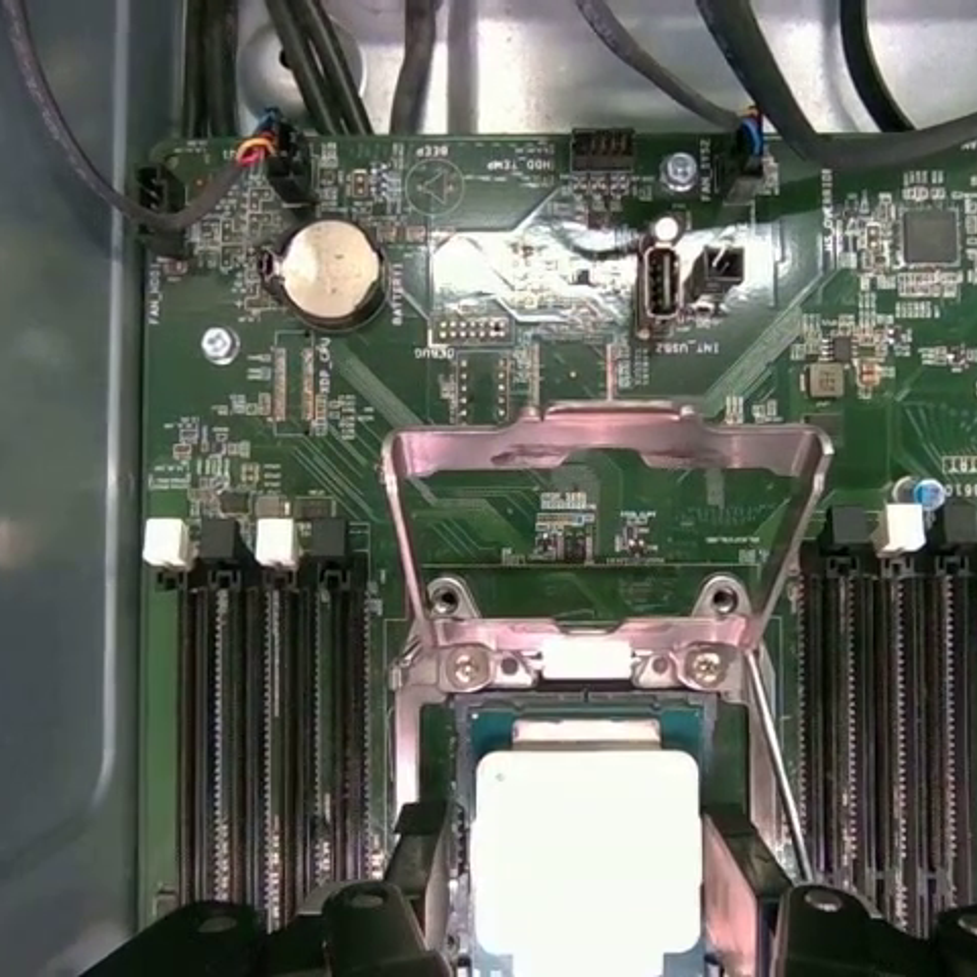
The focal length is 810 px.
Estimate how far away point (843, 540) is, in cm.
14.7
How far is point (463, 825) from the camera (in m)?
0.157
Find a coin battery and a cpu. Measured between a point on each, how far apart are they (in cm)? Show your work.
Coin battery: at (334, 271), depth ≈ 16.0 cm
Cpu: at (587, 855), depth ≈ 14.6 cm
Offset across the image ≈ 12.0 cm
Depth offset = 16.0 − 14.6 = 1.4 cm
Distance = √(offset across the image² + depth offset²) = √(12.0² + 1.4²) = 12.1 cm
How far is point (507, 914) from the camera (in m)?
0.149
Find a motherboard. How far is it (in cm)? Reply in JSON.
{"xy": [493, 369], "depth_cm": 16.5}
